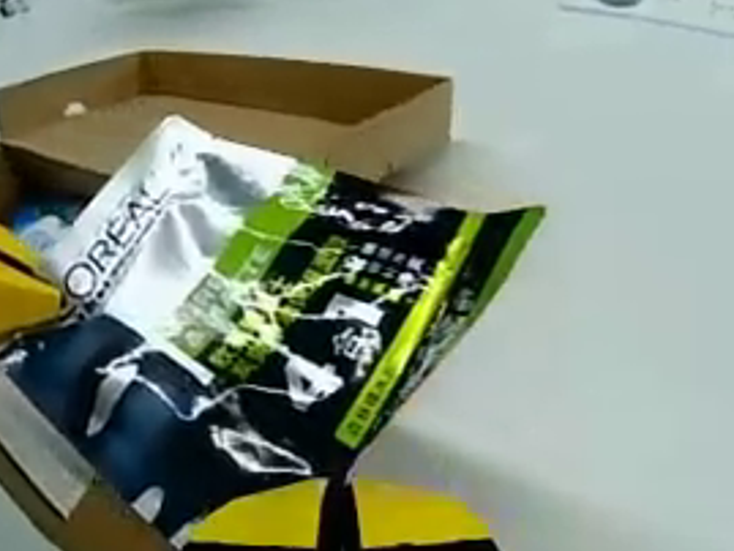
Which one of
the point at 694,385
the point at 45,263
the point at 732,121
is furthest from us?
the point at 732,121

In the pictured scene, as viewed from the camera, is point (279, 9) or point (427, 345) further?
point (279, 9)

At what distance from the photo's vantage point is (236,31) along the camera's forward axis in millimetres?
524

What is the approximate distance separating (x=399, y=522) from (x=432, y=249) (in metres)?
0.09

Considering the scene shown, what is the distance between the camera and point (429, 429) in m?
0.26

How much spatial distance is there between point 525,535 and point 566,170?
0.20 metres

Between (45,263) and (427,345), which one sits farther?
(45,263)

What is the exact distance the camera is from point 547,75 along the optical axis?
0.36 m

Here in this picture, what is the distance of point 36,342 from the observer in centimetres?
17.0

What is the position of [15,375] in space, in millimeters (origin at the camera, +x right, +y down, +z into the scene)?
(-118, 36, 167)

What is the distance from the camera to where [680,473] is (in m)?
0.21

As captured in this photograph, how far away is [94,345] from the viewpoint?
0.540ft

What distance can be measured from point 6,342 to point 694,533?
27.4cm

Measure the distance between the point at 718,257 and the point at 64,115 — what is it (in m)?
0.47

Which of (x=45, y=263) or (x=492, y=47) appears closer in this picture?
(x=45, y=263)

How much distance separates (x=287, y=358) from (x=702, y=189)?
0.25m

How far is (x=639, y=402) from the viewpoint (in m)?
0.23

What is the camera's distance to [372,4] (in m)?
0.48

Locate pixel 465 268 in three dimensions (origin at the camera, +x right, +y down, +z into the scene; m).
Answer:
(0.027, -0.002, 0.155)

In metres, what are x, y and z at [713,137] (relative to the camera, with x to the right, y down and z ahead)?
(0.210, -0.079, 0.295)

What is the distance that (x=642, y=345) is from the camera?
24.6 cm

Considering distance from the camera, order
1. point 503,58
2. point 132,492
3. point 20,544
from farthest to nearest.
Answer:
point 503,58 → point 20,544 → point 132,492

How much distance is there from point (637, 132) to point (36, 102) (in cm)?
43.4
